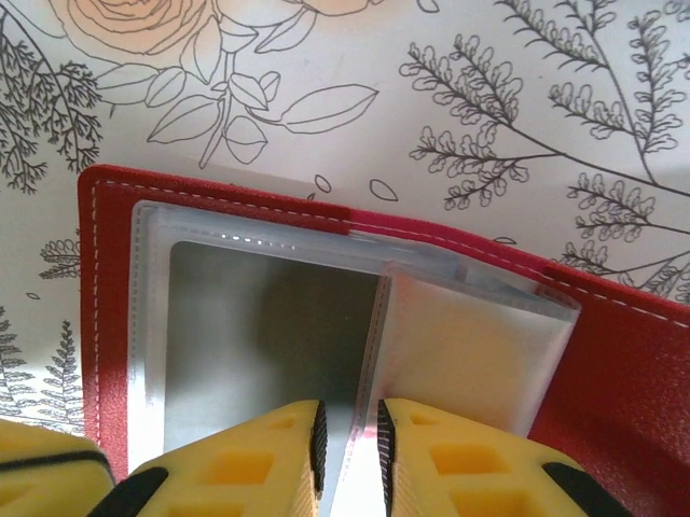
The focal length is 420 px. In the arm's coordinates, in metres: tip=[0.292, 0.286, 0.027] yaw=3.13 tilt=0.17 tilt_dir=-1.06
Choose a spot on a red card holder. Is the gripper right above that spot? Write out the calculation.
Red card holder: pixel (625, 355)
Where the gripper would land: (354, 413)
Error right in the picture ≈ 0.055 m
Error up in the picture ≈ 0.018 m
Picture right, in the arm's axes = (cos(yaw), sin(yaw)) = (cos(3.13), sin(3.13)) = (-1.000, 0.012)
Picture up, in the arm's axes = (-sin(yaw), cos(yaw)) = (-0.012, -1.000)
Move = error right × picture right + error up × picture up = 0.055 × (-1.000, 0.012) + 0.018 × (-0.012, -1.000) = (-0.055, -0.017) m
New position = tip + move = (0.292, 0.286) + (-0.055, -0.017) = (0.237, 0.269) m
Distance to move = √((-0.055)² + (-0.017)²) = 0.058 m
Lined up (within 0.02 m)? 0.058 ≥ 0.02, so no
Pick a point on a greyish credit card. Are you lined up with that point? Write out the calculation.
Greyish credit card: pixel (259, 335)
Where the gripper would land: (354, 413)
Error right in the picture ≈ -0.020 m
Error up in the picture ≈ 0.019 m
Picture right, in the arm's axes = (cos(yaw), sin(yaw)) = (cos(3.13), sin(3.13)) = (-1.000, 0.012)
Picture up, in the arm's axes = (-sin(yaw), cos(yaw)) = (-0.012, -1.000)
Move = error right × picture right + error up × picture up = -0.020 × (-1.000, 0.012) + 0.019 × (-0.012, -1.000) = (0.020, -0.019) m
New position = tip + move = (0.292, 0.286) + (0.020, -0.019) = (0.312, 0.267) m
Distance to move = √(0.020² + (-0.019)²) = 0.028 m
Lined up (within 0.02 m)? 0.028 ≥ 0.02, so no
